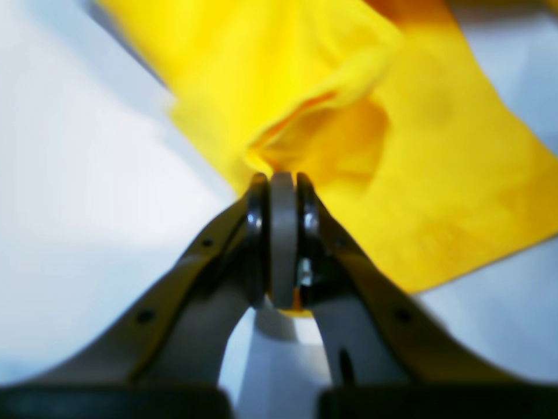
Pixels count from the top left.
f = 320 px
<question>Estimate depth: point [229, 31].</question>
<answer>About 16.1 cm.</answer>
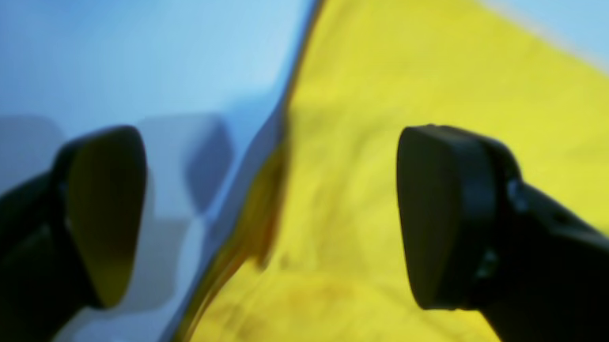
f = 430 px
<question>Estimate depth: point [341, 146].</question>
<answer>About 19.1 cm.</answer>
